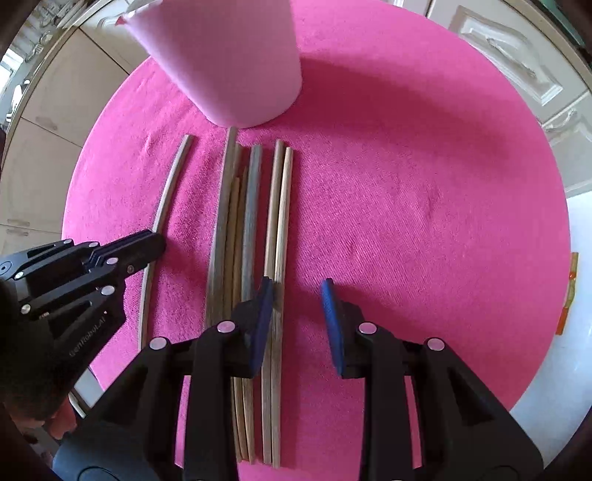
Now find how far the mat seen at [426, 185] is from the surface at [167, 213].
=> 18 centimeters.
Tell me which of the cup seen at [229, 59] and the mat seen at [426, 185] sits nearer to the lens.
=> The cup.
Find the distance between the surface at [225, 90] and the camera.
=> 10 centimeters.
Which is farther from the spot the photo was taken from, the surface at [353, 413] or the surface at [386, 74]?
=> The surface at [386, 74].
